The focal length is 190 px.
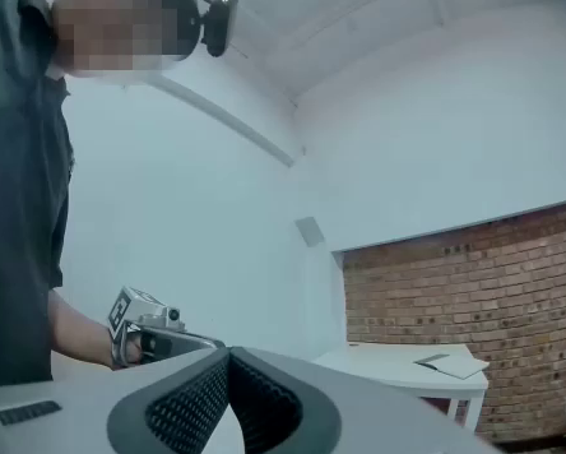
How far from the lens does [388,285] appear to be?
1.282m

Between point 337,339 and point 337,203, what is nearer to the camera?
point 337,339

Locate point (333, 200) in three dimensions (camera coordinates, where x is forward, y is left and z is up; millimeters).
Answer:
(1532, -387, 202)

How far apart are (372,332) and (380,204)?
34.02 inches

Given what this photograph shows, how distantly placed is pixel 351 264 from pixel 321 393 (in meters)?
1.528

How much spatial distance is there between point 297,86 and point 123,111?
74.44 inches

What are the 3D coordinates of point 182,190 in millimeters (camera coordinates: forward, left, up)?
(782, 432, 174)

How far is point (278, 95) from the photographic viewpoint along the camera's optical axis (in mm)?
1882

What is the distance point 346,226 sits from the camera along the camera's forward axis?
55.96 inches

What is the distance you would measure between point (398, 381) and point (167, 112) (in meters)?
1.595

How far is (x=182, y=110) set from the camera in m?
0.899

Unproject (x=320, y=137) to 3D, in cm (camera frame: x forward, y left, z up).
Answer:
(176.7, -35.9, 81.4)

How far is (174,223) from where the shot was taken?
70.7cm

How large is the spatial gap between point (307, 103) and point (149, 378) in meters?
2.380

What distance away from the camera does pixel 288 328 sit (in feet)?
3.604

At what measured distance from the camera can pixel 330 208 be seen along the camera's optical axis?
5.020 feet

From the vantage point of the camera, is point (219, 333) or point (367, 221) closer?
point (219, 333)

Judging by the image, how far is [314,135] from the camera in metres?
1.815

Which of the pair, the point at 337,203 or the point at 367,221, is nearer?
the point at 367,221

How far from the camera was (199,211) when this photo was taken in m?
0.824

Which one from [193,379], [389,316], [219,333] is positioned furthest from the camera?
[389,316]

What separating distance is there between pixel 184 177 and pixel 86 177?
0.415 m

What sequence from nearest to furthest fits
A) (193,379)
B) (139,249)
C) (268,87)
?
(193,379) → (139,249) → (268,87)
